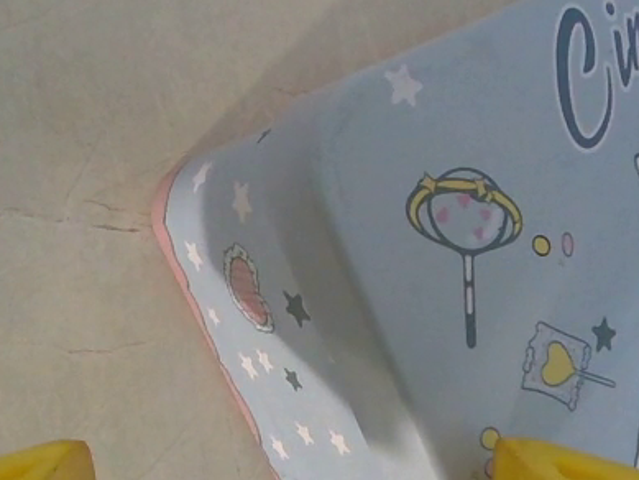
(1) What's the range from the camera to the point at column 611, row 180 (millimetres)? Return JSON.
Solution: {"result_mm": 113}
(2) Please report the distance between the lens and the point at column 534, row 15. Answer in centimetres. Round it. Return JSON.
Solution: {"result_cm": 11}
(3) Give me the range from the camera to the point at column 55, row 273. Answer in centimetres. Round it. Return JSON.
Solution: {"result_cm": 13}
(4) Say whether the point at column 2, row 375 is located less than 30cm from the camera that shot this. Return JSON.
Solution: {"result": true}
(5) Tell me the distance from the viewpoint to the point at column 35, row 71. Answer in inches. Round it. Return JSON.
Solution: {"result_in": 5}
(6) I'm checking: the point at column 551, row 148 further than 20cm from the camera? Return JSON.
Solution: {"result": false}
